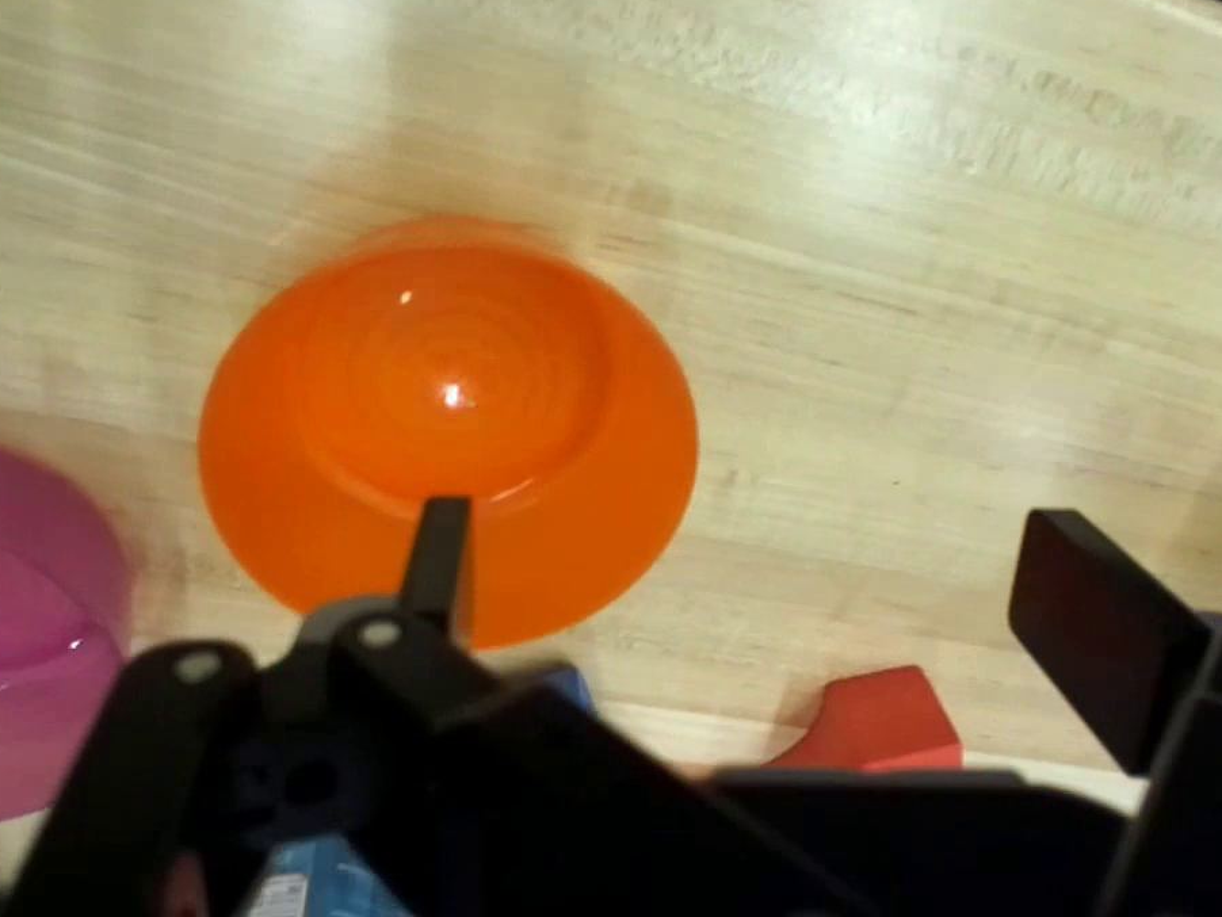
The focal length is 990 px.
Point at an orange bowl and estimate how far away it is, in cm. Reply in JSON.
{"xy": [447, 370], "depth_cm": 27.4}
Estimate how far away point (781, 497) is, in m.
0.313
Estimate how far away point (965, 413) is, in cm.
30.2
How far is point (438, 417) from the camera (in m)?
0.282
